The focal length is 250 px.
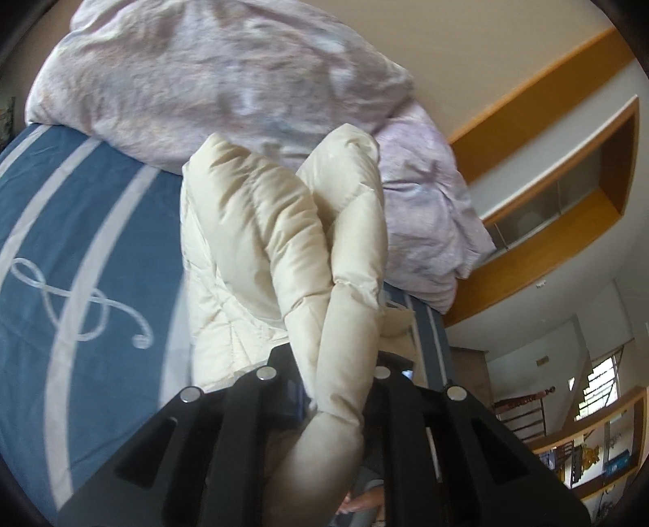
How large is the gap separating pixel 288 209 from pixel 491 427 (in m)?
0.113

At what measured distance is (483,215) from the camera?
2.348 ft

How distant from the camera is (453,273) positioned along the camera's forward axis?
63.4 centimetres

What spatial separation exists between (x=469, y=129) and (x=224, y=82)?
1.699 feet

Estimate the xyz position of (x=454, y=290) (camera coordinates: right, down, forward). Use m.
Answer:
(0.400, 0.083, 0.698)

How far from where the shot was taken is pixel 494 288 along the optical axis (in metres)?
1.450

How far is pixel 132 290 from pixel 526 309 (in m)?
2.433

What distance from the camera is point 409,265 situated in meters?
0.553

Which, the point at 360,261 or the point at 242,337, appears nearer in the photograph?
the point at 360,261

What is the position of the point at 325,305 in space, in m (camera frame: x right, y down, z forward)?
(0.000, 0.016, 0.093)

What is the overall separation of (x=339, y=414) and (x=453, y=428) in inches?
1.33

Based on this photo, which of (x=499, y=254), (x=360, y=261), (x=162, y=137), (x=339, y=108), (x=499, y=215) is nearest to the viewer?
(x=360, y=261)

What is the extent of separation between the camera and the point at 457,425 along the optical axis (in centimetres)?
5.2

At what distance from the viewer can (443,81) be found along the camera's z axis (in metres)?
0.367

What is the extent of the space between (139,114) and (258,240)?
13.67 inches

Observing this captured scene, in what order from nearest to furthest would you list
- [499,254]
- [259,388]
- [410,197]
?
1. [259,388]
2. [410,197]
3. [499,254]

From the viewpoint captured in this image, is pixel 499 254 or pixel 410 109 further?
pixel 499 254

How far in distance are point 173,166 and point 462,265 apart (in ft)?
2.417

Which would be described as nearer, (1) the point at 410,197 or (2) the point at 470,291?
(1) the point at 410,197

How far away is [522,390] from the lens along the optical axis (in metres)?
2.560

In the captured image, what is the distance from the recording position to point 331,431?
0.197 feet

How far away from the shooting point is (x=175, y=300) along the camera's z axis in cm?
25.1

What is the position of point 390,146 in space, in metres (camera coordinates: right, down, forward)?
(0.120, -0.212, 0.410)
